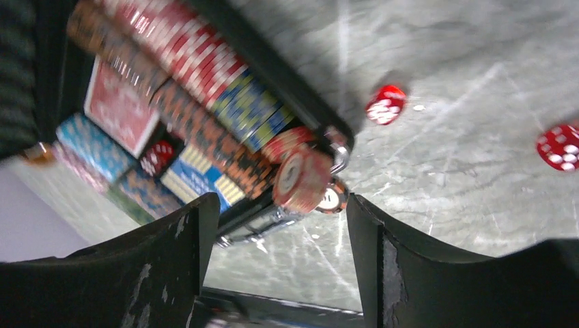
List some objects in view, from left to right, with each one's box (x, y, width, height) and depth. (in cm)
red dice: [141, 140, 33, 37]; 28.0 cm
red poker chip: [273, 146, 60, 67]; 16.7 cm
black poker chip: [315, 177, 35, 37]; 25.2 cm
red poker chip: [366, 85, 41, 40]; 17.0 cm
red dice: [537, 125, 42, 47]; 15.4 cm

